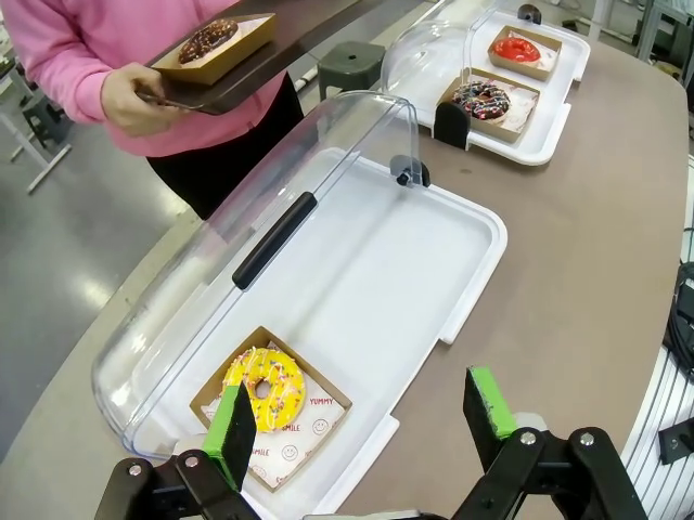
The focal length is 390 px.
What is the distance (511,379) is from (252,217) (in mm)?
324

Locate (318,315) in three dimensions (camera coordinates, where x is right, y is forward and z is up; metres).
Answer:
(-0.034, 0.469, -0.060)

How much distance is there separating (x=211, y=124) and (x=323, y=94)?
115.2cm

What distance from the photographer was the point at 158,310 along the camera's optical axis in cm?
30.8

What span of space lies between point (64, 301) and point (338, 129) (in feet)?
6.542

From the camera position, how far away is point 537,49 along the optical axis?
0.657 m

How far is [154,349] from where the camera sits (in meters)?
0.288

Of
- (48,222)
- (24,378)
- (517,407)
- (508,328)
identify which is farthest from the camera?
(48,222)

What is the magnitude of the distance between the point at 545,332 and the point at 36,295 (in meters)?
2.392

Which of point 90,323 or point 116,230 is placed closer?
point 90,323

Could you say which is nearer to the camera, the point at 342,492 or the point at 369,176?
the point at 342,492

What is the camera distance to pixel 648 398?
47.1 cm

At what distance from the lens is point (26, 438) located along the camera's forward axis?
1.315 m

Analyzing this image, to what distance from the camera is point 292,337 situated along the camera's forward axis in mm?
461

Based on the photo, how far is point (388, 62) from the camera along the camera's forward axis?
537mm

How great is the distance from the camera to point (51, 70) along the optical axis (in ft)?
1.333

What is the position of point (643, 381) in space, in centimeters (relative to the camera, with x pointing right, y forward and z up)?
(36.2, 36.5, -14.1)

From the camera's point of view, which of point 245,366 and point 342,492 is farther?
point 245,366

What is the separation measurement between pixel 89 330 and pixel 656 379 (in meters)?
2.038

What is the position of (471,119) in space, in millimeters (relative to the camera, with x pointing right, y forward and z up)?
(190, 549, 222)

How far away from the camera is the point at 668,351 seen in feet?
1.622

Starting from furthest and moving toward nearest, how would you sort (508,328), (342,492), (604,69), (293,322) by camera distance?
(604,69), (293,322), (508,328), (342,492)

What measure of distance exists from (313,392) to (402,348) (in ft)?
0.367
